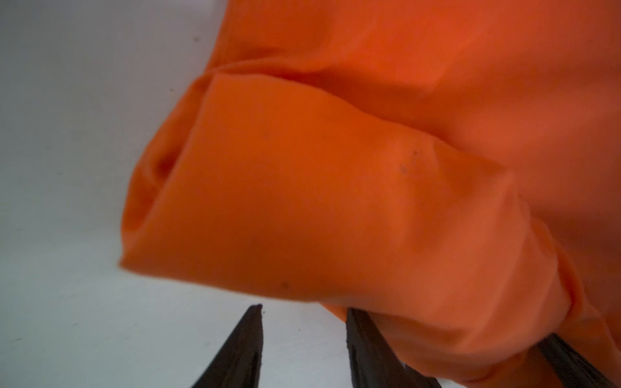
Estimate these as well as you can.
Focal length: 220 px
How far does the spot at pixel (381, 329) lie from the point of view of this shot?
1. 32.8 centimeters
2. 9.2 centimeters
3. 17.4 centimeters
2
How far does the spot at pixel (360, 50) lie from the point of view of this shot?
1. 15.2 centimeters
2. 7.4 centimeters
2
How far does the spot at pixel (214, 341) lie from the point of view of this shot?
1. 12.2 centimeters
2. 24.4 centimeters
1
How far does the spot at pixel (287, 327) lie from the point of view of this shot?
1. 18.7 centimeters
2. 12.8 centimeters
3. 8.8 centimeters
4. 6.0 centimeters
2
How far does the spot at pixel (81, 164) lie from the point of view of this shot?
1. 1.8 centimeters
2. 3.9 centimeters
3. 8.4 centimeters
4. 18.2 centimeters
3
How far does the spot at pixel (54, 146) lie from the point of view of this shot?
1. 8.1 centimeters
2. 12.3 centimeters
1
